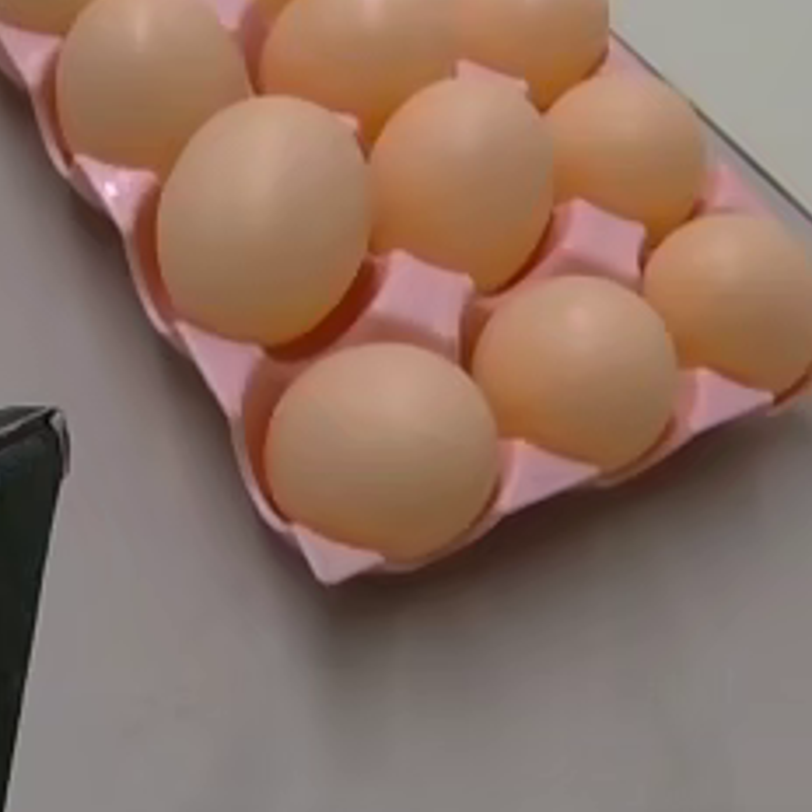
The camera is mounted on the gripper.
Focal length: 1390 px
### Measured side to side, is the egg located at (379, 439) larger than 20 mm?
yes

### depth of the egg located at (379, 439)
I'd say 242 mm.

